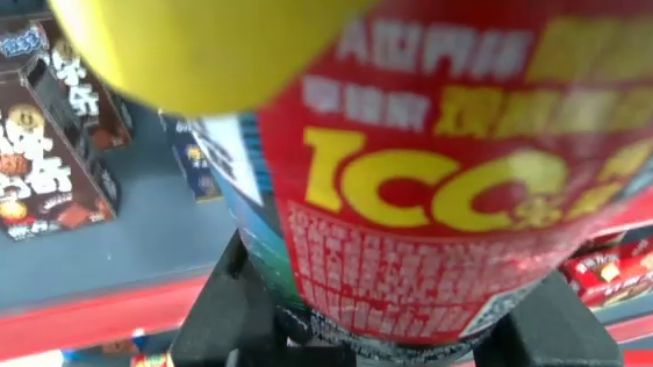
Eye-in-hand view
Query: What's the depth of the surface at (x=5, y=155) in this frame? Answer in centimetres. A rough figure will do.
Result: 28 centimeters.
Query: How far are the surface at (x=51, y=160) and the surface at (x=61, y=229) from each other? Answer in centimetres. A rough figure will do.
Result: 8 centimeters.
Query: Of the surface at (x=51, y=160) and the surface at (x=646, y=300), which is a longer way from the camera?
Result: The surface at (x=646, y=300).
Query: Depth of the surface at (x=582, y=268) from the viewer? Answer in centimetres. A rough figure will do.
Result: 63 centimeters.
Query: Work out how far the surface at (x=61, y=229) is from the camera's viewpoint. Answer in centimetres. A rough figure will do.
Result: 34 centimeters.
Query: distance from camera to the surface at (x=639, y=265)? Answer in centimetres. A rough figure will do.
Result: 62 centimeters.
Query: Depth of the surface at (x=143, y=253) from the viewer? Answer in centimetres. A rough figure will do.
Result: 32 centimeters.
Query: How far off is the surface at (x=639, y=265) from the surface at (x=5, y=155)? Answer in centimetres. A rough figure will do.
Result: 85 centimeters.
